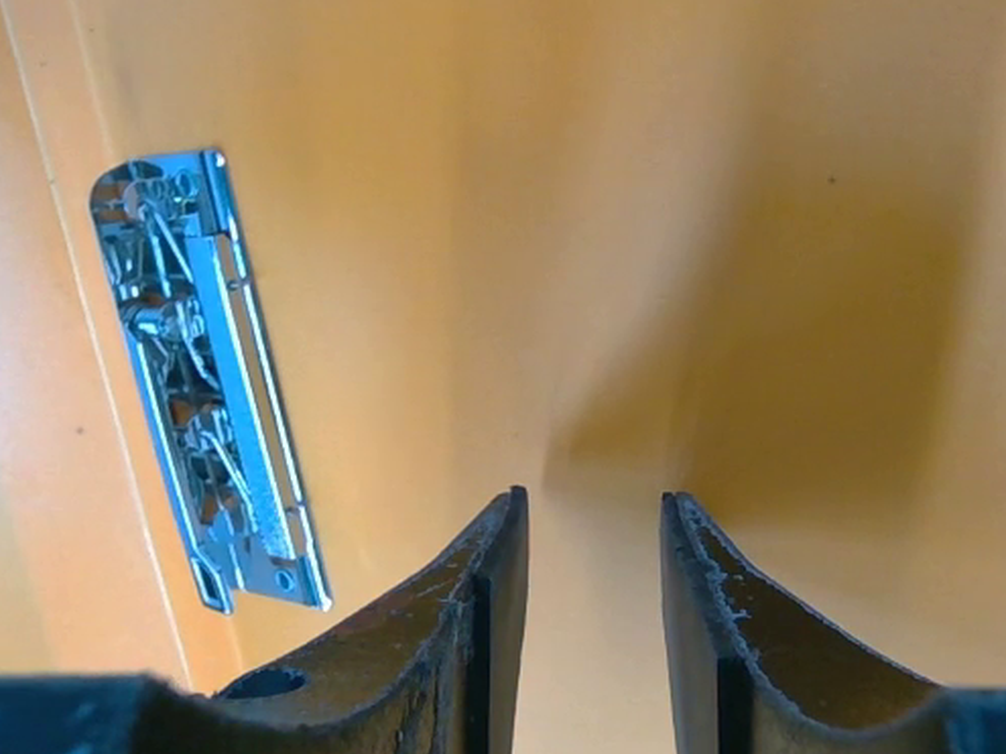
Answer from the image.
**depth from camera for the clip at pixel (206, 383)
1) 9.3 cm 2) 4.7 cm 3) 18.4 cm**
3

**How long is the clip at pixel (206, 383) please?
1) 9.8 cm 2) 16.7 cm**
1

